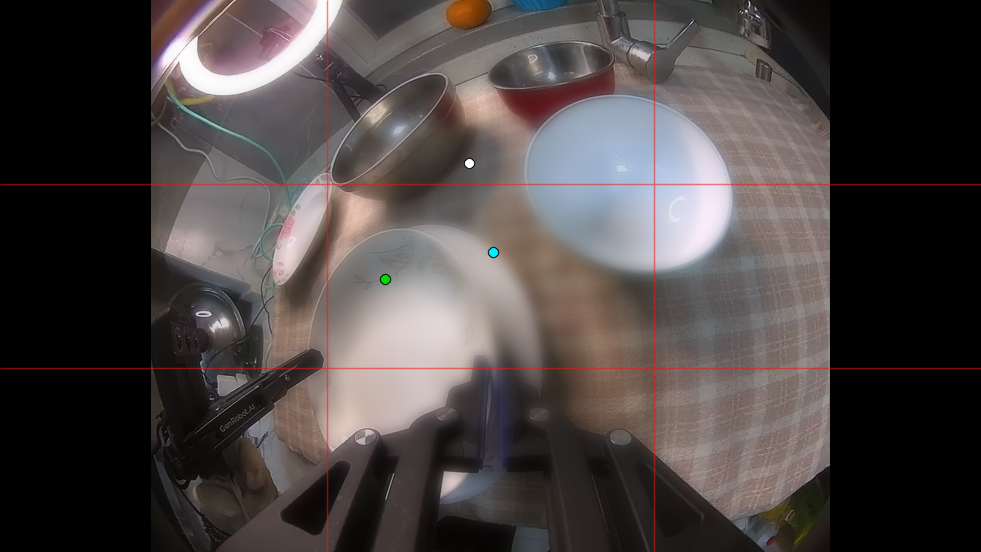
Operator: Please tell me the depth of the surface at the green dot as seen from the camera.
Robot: 183 mm
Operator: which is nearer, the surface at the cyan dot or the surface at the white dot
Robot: the surface at the cyan dot
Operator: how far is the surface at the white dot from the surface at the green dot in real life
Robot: 129 mm
